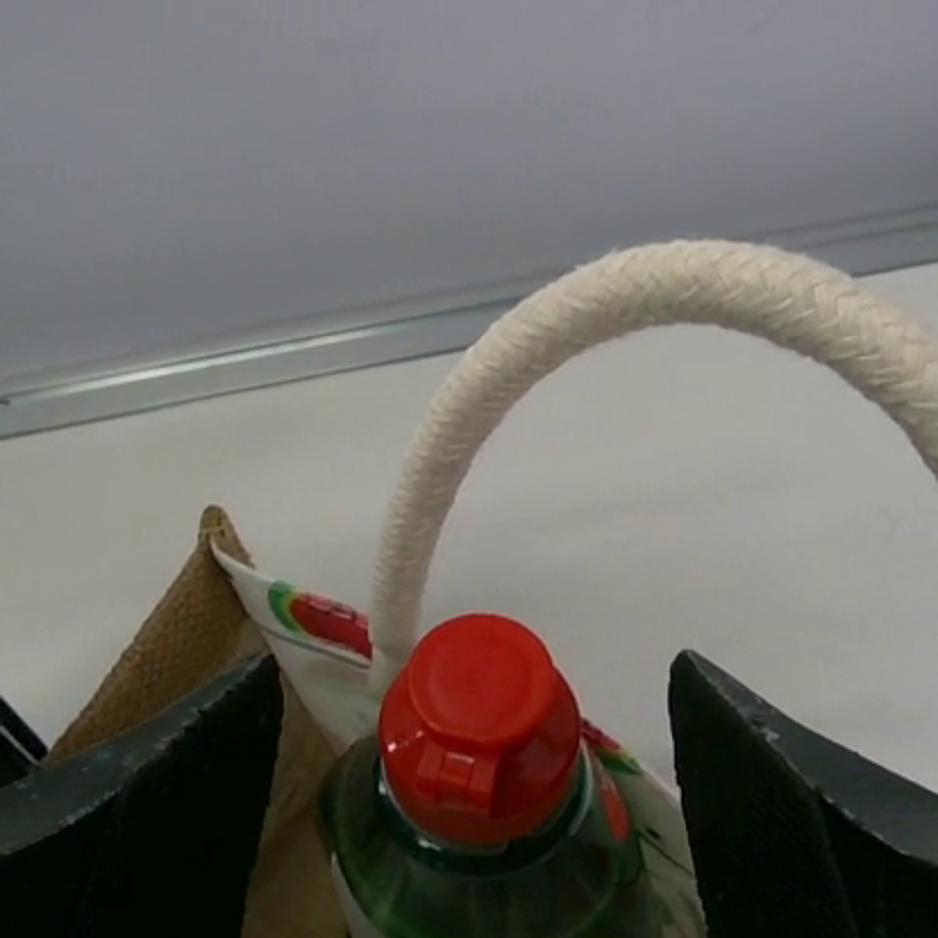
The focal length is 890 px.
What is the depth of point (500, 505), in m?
0.392
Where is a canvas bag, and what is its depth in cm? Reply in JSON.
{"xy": [780, 296], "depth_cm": 9.5}
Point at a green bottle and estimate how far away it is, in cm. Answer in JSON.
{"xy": [491, 884], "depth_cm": 14.4}
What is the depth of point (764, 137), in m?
0.482
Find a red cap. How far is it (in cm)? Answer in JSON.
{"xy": [478, 716], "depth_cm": 12.1}
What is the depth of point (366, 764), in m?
0.160
